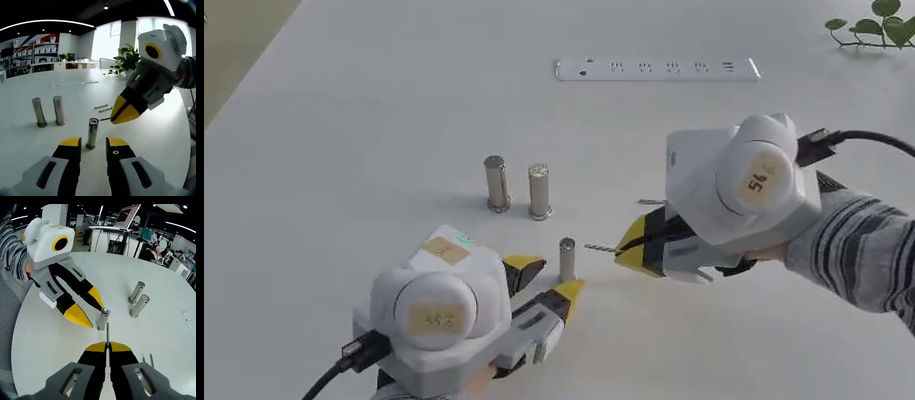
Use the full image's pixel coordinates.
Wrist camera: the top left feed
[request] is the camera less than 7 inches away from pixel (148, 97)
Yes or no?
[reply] Yes
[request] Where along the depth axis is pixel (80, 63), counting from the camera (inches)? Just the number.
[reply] 129.6
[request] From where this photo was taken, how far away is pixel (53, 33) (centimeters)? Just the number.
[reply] 360.5
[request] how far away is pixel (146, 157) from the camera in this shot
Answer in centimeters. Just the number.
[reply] 11.9
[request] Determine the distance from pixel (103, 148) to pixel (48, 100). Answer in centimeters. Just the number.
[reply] 23.4
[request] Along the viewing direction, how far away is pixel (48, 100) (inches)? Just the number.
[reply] 10.3
